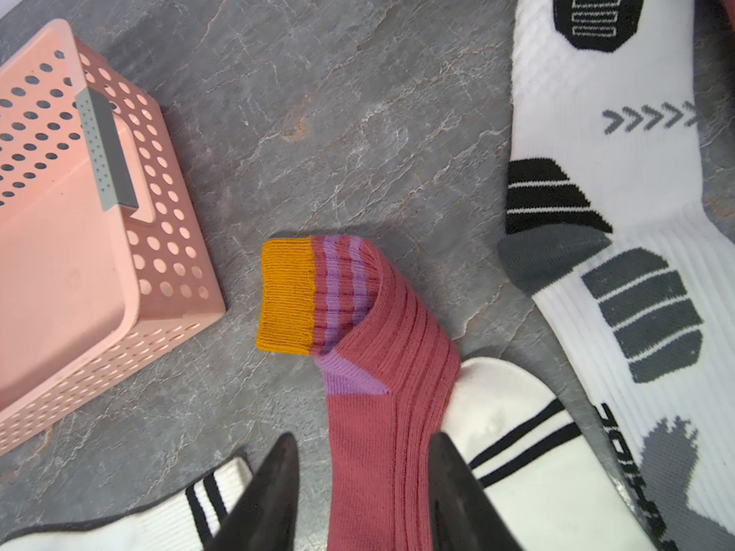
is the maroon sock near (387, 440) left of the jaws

no

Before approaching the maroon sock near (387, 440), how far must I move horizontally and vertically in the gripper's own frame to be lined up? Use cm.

It's 1.5 cm to the right and 9.6 cm down.

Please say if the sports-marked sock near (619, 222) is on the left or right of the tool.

For the sports-marked sock near (619, 222), it's right.

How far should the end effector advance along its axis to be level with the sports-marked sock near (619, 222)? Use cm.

Approx. 10.7 cm.

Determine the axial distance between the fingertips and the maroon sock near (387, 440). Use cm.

Still 7.8 cm.

